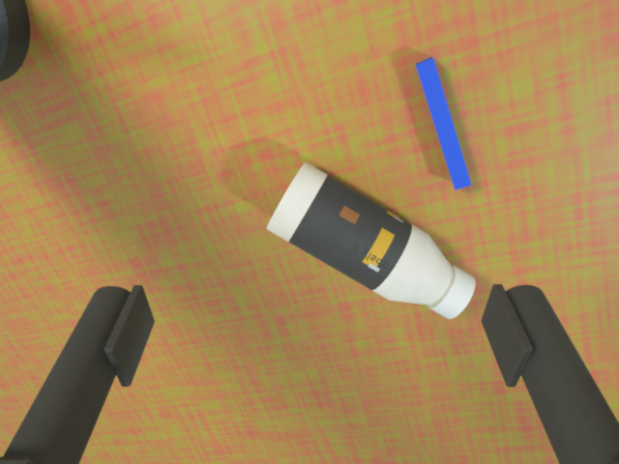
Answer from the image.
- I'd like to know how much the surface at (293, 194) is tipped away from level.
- 31°
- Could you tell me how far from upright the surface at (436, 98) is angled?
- 90°
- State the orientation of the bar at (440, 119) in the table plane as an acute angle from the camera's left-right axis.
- 67°
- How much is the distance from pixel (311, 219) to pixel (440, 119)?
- 9 centimeters
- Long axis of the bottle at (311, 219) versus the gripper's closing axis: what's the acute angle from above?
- 29°
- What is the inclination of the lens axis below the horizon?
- 62°
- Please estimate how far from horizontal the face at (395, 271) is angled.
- 11°
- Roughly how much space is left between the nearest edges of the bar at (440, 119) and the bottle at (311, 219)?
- 3 centimeters
